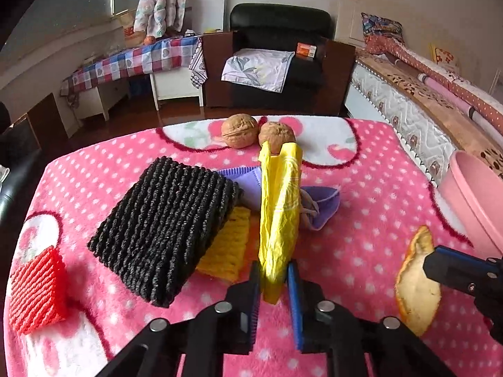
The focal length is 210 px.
<question>Please estimate the real-world length of the yellow plastic bag at x=279, y=220, taking its longest visible dimension. [cm] Round it.</question>
<answer>9 cm</answer>
<question>Camera distance of the yellow sponge at x=222, y=260? [cm] Round it.</question>
<answer>13 cm</answer>
<question>Find the distance between the yellow plastic bag at x=279, y=220 and the camera. [cm] Round it.</question>
<answer>12 cm</answer>
<question>How broad is the yellow plastic bag at x=279, y=220? [cm] Round it.</question>
<answer>2 cm</answer>
